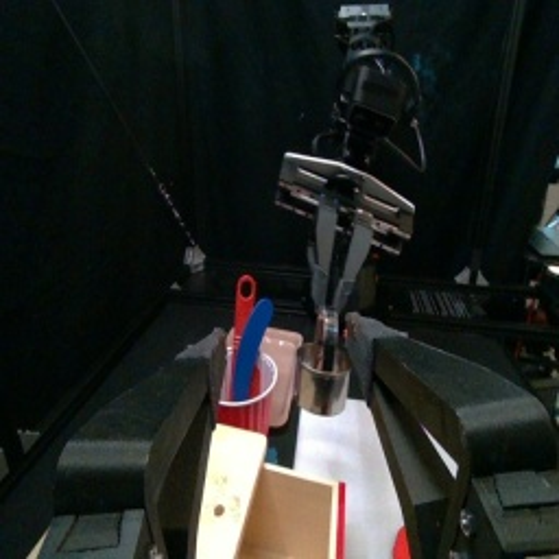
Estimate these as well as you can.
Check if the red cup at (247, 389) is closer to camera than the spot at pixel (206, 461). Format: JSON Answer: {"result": false}
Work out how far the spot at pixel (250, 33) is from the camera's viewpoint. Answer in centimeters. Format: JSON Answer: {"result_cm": 78.1}
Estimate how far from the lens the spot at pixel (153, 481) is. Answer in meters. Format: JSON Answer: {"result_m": 0.073}
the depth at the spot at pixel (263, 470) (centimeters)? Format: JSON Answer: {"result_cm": 31.8}
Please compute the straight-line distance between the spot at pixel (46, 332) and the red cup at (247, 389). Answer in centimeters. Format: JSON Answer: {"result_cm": 31.4}
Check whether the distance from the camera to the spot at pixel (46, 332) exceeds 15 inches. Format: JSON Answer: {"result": true}
